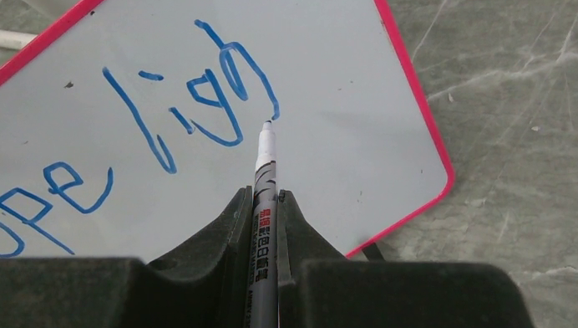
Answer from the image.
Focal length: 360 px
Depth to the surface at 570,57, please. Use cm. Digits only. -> 33.3
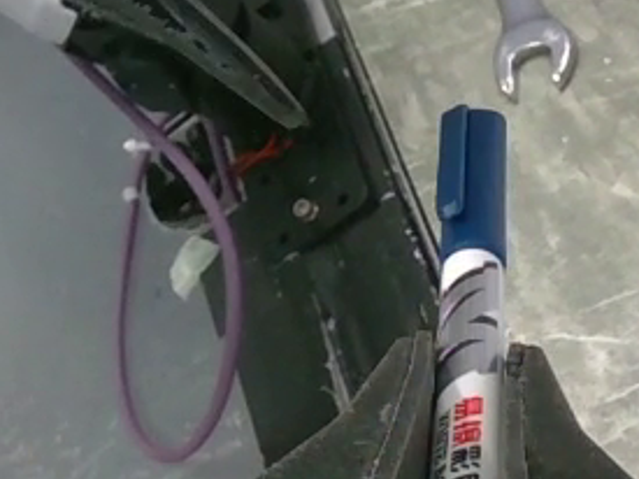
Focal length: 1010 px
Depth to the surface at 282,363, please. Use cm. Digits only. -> 53.0
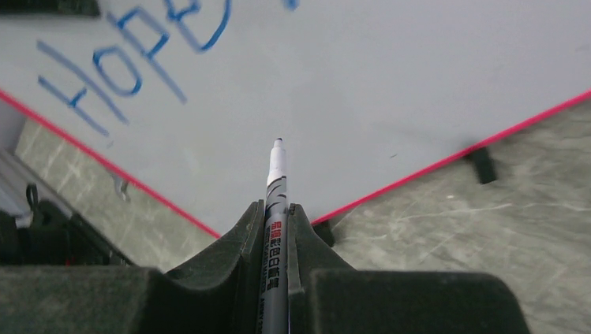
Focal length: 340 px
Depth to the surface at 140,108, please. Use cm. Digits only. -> 23.8
